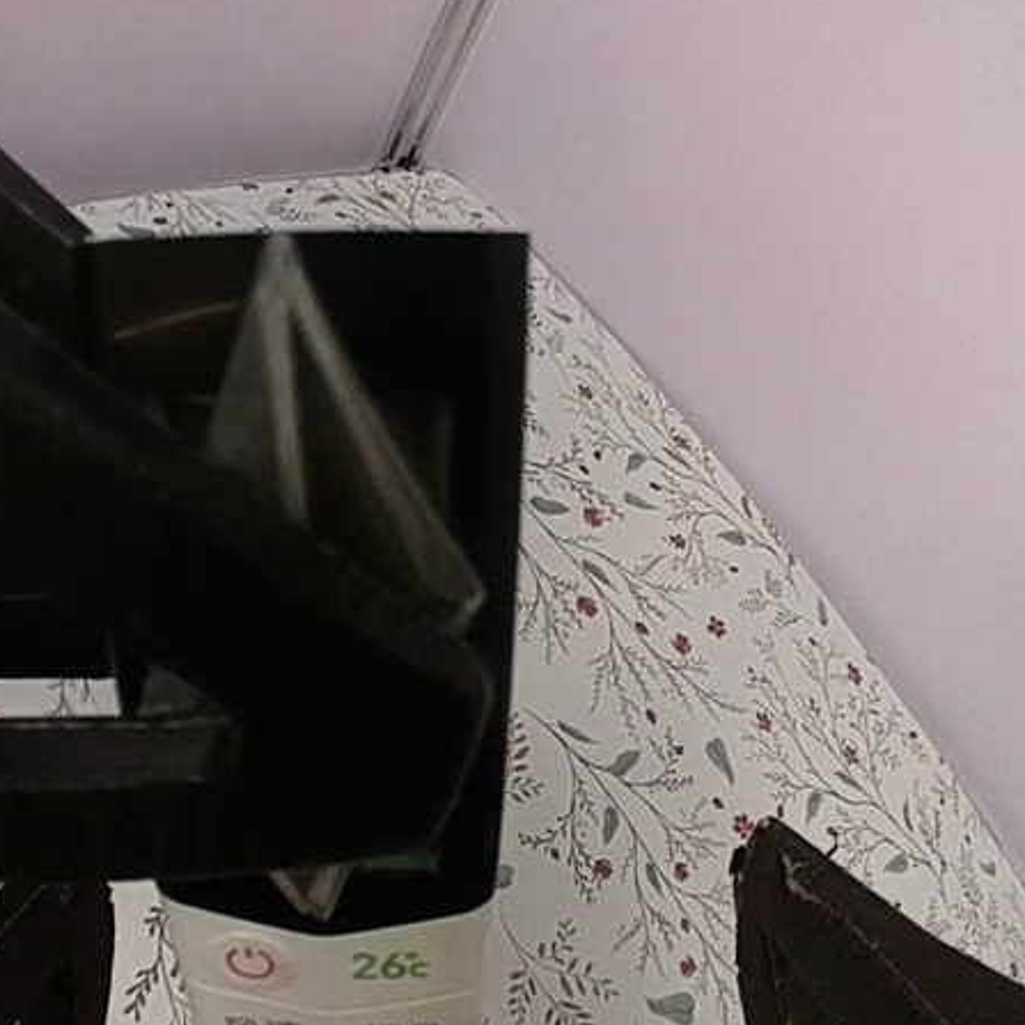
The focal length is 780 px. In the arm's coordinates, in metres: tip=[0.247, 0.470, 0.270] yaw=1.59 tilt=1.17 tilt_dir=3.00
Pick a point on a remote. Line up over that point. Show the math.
Remote: pixel (365, 977)
Where the gripper would land: (211, 974)
Gap right in the image ≈ -0.016 m (measured in the arm's xy plane; from this camera angle, the point appears right of the landing spot)
Gap up in the image ≈ -0.016 m
Image right, in the arm's axes = (cos(yaw), sin(yaw)) = (cos(1.59), sin(1.59)) = (-0.019, 1.000)
Image up, in the arm's axes = (-sin(yaw), cos(yaw)) = (-1.000, -0.019)
Move = gap right × image right + gap up × image up = -0.016 × (-0.019, 1.000) + (-0.016) × (-1.000, -0.019) = (0.016, -0.016) m
Goal = tip + move = (0.247, 0.470) + (0.016, -0.016) = (0.263, 0.454) m
Length of the move = √(0.016² + (-0.016)²) = 0.023 m
Already lined up (within 0.02 m)? 0.023 ≥ 0.02, so no
